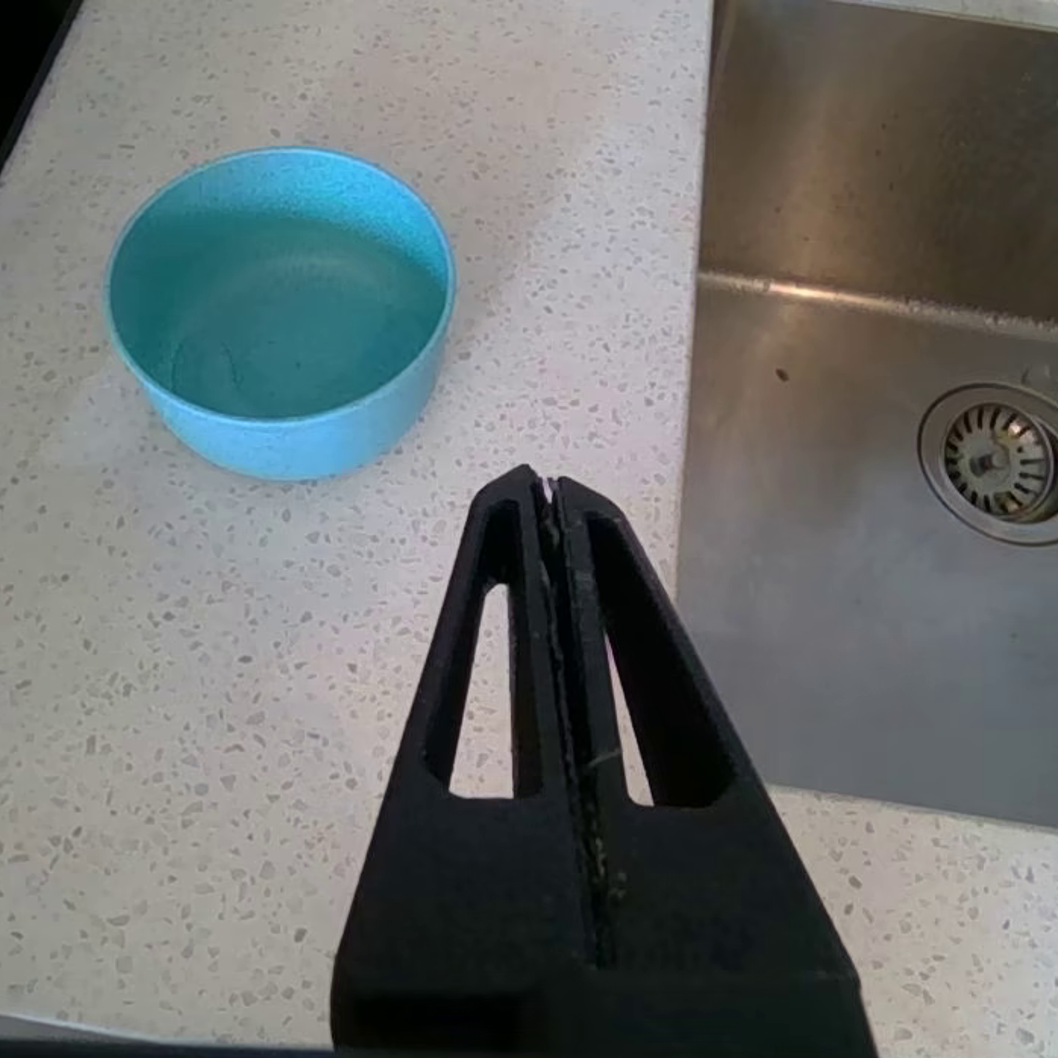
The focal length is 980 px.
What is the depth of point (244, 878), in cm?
27.4
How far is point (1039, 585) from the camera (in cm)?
45.0
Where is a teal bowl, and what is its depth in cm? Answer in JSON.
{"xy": [285, 270], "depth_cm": 34.9}
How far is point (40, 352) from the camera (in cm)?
35.4
